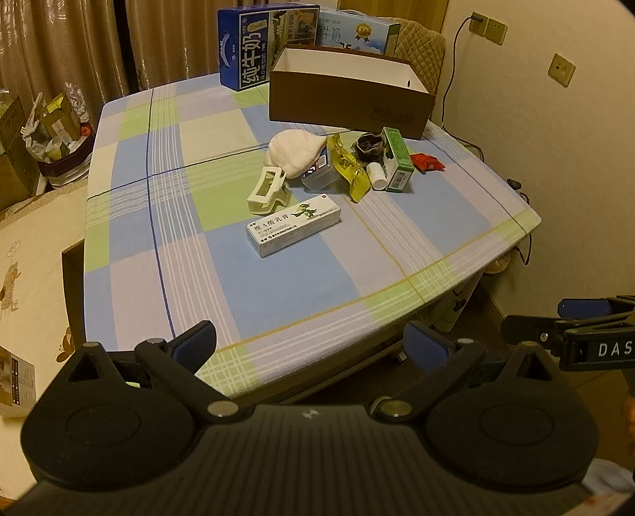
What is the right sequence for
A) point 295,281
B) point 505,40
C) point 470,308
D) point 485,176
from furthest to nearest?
point 470,308 > point 505,40 > point 485,176 > point 295,281

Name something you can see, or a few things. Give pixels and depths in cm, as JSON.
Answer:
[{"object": "small white bottle", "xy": [376, 175], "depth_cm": 46.6}, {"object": "yellow pouch", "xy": [349, 167], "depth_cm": 44.5}, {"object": "white cloth", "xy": [295, 149], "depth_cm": 43.8}, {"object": "green carton", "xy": [398, 158], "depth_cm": 44.1}, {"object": "cream clip", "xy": [266, 190], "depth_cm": 43.4}, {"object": "open brown box", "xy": [349, 93], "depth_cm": 52.6}]

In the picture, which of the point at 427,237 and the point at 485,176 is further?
the point at 485,176

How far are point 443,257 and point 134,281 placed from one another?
427 millimetres

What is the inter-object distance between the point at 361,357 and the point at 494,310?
0.796m

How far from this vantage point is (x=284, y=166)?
1.467ft

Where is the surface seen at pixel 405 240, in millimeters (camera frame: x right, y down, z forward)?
(137, -15, 414)

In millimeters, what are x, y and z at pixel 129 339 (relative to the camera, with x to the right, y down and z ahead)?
(-210, 104, 286)

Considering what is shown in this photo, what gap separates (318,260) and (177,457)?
13.45 inches

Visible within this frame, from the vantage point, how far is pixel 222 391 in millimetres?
270

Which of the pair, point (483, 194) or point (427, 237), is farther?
point (483, 194)

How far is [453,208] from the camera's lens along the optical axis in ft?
1.534

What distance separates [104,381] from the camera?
0.059m

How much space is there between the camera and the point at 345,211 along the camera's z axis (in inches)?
17.30

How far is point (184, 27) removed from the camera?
115.6cm

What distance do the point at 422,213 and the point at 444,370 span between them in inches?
16.39

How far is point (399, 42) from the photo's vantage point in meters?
0.854

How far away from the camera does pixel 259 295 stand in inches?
13.47
